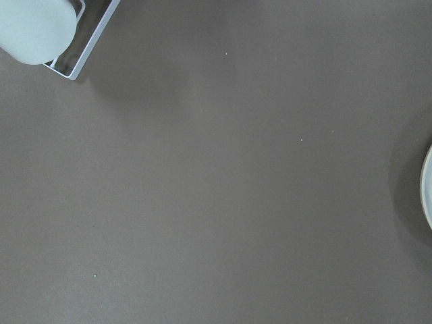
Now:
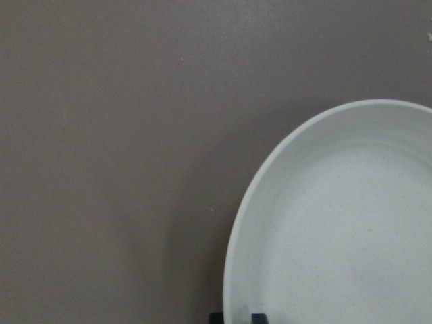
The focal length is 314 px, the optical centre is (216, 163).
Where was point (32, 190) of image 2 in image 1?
[345, 121]
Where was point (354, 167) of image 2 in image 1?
out of view
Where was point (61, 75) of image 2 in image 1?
[361, 72]
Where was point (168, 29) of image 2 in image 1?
[410, 52]
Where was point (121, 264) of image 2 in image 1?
[375, 156]
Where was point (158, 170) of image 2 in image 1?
[395, 119]
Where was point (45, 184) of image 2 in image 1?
[350, 119]
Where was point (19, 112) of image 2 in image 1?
[343, 88]
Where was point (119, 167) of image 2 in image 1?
[380, 116]
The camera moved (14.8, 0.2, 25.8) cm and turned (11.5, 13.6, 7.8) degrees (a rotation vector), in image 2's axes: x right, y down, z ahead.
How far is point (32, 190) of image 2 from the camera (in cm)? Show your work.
Match in image 1: (345, 121)
Lens distortion: small
With the camera's turn undone = (345, 121) rotated by (-11.5, -13.6, -7.8) degrees = (261, 174)
Shift in x = 261 - 32 = 229 px
Pixels from centre = 261 - 216 = 45 px
Depth = (focal length · move right - pixels from centre · move ahead) / shift = (314 · 14.8 - 45 · 25.8) / 229 = (4647.2 - 1161) / 229 = 3486.2 / 229 = 15.2 cm
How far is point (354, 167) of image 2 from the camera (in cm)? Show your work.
Match in image 1: out of view, so can't triangulate
Depth by eye ≈ 18.2 cm
